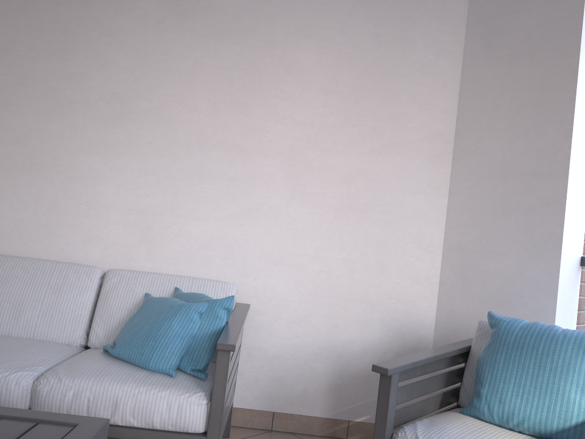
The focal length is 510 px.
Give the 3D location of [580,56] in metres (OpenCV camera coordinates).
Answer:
(1.35, -0.77, 2.38)

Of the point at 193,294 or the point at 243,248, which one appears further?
the point at 243,248

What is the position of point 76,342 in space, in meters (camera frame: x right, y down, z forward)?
(-1.01, 0.58, 2.37)

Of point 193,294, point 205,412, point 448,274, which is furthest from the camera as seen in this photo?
point 448,274

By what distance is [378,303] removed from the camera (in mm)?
2715

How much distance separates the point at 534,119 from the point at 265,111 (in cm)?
137

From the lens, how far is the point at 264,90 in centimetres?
276

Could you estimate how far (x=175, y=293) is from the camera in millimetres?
2412

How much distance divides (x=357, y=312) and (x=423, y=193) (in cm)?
74

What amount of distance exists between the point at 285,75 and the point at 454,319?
5.20ft

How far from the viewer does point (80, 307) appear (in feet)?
7.92

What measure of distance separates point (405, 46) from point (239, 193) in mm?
1224

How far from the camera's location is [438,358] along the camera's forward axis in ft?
6.63

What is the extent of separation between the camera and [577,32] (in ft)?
7.87

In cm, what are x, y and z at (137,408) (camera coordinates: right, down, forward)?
(-57, 69, 186)

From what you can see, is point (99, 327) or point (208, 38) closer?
point (99, 327)

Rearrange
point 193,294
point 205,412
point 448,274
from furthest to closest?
point 448,274, point 193,294, point 205,412

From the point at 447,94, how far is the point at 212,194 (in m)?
1.39

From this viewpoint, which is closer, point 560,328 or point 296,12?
point 560,328

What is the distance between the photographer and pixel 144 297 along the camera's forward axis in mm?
2438

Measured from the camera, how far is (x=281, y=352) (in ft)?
8.83

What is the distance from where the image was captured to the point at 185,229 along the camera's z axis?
2.71 metres

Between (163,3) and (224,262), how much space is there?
1451 millimetres
